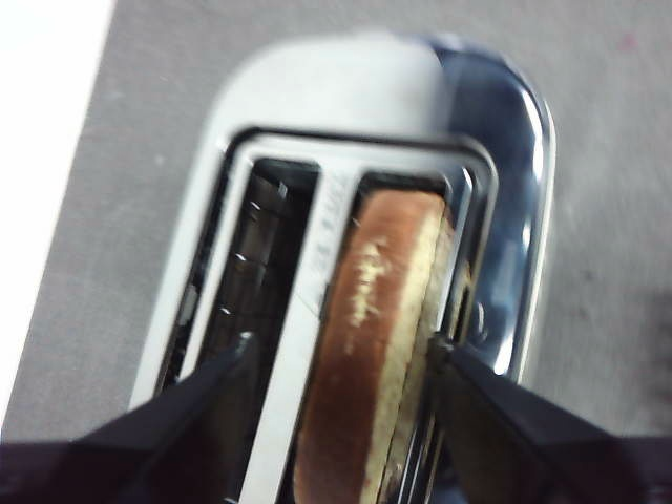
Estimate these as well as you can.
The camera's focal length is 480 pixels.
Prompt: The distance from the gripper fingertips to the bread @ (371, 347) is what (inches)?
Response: 0.4in

